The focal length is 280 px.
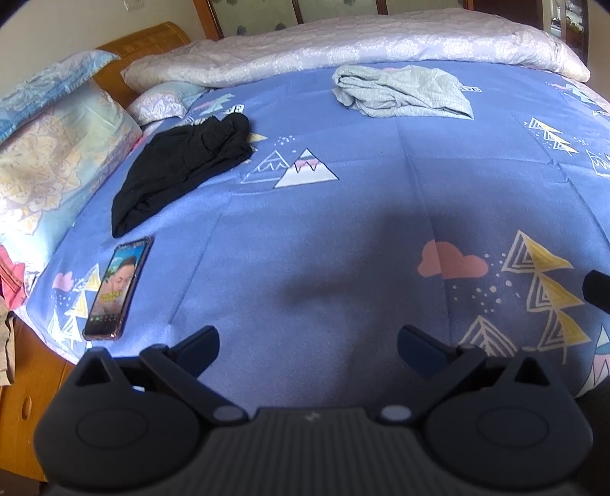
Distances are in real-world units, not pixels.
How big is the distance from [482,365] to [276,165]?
41.2 centimetres

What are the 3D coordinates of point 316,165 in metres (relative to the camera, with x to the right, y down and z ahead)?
(0.004, -0.142, 0.398)

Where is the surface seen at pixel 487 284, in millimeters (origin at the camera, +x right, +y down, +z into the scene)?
(154, 20, 216)

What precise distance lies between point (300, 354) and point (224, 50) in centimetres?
145.6

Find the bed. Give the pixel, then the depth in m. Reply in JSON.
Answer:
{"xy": [343, 214], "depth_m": 0.318}

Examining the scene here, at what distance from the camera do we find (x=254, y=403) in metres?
0.200

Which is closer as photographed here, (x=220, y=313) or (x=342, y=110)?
(x=220, y=313)

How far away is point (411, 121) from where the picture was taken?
1.427 ft

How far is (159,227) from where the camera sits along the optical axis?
38.9cm

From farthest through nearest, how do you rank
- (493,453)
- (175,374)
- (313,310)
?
(313,310)
(175,374)
(493,453)

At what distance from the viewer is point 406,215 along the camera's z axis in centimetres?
29.4

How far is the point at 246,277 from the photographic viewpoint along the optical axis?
28.7 cm

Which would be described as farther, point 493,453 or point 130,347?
point 130,347

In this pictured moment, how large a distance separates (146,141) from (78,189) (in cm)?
28.9

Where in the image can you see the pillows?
[57, 153]

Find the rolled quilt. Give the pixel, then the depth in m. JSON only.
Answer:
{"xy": [343, 50], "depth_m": 0.725}

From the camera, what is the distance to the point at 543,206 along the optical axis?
10.11 inches

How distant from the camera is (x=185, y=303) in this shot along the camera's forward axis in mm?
281

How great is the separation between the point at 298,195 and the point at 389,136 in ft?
0.631

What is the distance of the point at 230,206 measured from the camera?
1.241 ft
